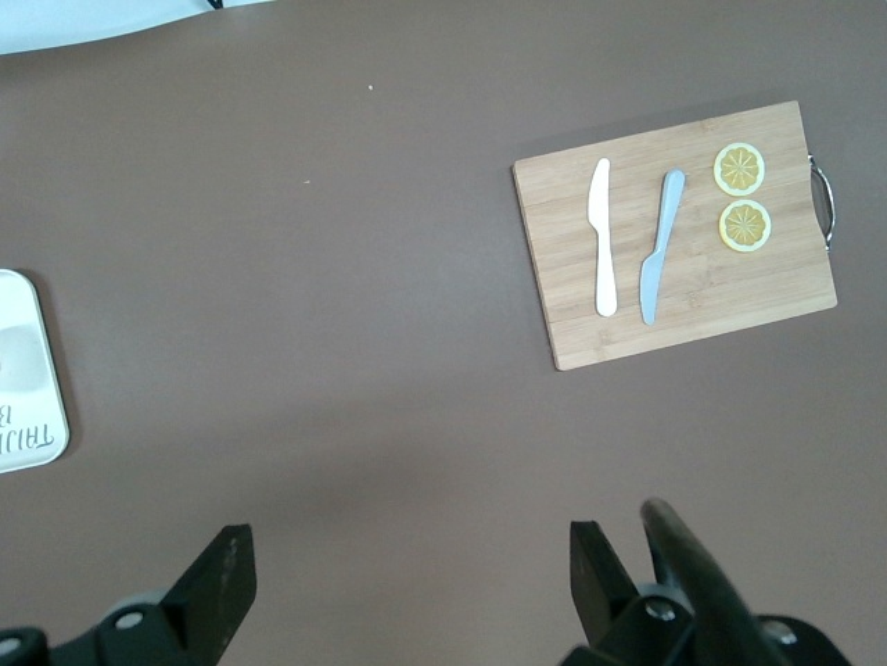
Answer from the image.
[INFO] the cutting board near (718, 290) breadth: 32.3 centimetres.
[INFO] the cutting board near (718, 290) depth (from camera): 59.7 centimetres.
